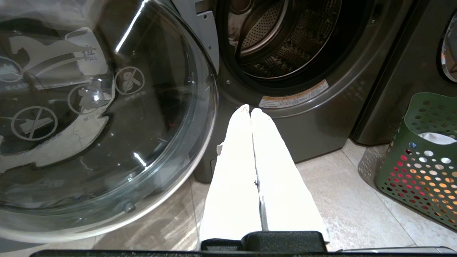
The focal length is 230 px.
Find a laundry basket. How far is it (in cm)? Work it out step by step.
Position in the image: (416, 177)
Opposite edges: (415, 94), (415, 209)
Span in pixels = 209 - 94 = 115 px
True span ≈ 38.5 cm
Depth = focal length × true span / span in pixels = 230 × 38.5 / 115 = 77.0 cm
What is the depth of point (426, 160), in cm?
65.2
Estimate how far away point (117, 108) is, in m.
0.591
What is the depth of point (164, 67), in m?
0.570
